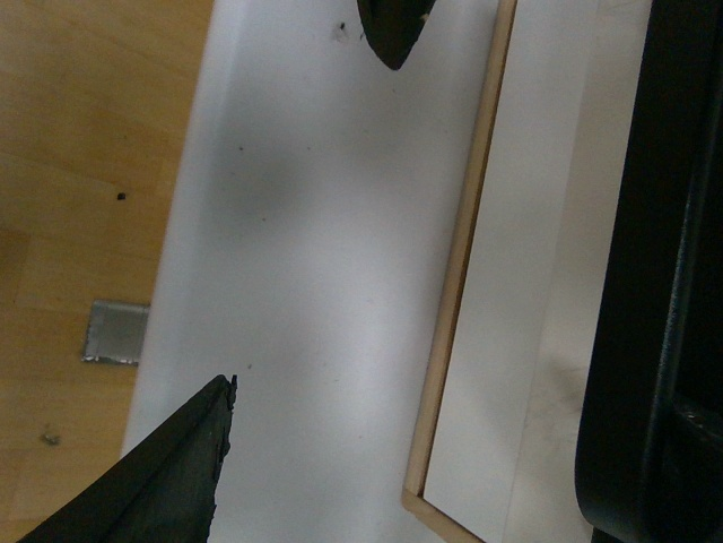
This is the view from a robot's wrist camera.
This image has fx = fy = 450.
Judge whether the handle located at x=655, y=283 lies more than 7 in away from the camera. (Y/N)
N

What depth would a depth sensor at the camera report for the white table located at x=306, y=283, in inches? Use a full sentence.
The white table located at x=306, y=283 is at a depth of 9.1 in.

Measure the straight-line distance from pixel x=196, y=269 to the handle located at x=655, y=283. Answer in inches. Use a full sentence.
The 3D distance between pixel x=196, y=269 and the handle located at x=655, y=283 comes to 6.9 in.

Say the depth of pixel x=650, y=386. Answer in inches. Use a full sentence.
The distance between the camera and pixel x=650, y=386 comes out to 3.1 in.

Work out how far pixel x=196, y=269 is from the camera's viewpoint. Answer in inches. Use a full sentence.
From the viewpoint of this photo, pixel x=196, y=269 is 7.9 in away.

